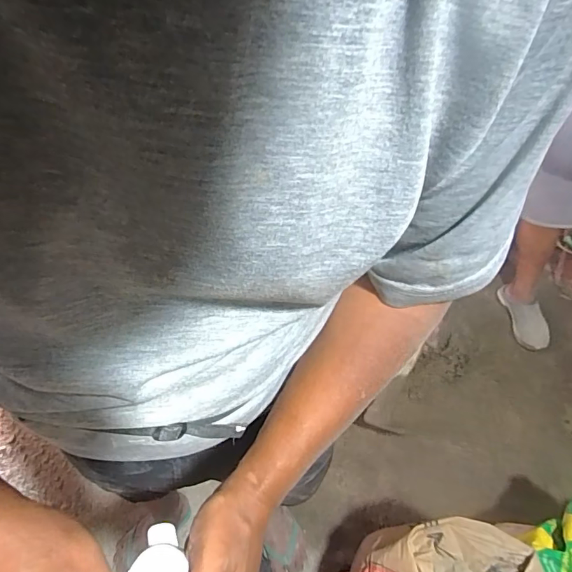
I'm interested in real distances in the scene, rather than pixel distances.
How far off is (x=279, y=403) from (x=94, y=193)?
239 millimetres

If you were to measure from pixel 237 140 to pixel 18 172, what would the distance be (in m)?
0.08

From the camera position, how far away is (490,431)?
1250 millimetres

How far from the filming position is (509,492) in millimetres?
1110

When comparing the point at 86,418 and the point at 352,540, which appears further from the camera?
the point at 352,540

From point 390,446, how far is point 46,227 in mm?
1234

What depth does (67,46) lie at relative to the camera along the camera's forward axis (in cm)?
13.3

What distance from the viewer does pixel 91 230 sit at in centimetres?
18.8

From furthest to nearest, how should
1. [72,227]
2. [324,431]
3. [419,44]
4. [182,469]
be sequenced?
[182,469] → [324,431] → [72,227] → [419,44]

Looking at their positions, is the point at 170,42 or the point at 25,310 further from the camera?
the point at 25,310

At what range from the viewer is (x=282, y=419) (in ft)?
1.12

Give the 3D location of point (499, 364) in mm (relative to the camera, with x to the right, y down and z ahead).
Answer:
(655, 259, 1405)

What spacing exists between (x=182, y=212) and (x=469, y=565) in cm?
80.0

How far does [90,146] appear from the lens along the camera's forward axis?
15.9 centimetres

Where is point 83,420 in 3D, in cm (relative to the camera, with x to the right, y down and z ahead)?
(-12.9, 8.6, 26.0)

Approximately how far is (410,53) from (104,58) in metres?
0.10

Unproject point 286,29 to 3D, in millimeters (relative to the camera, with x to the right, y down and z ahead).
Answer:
(-1, -78, 152)

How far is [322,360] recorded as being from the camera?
0.35 meters

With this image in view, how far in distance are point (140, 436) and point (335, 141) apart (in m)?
0.23

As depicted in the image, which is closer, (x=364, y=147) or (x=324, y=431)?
(x=364, y=147)

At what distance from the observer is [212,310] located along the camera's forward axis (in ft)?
0.79

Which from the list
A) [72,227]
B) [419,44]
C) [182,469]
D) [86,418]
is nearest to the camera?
[419,44]

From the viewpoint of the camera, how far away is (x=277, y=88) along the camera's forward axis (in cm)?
16.0
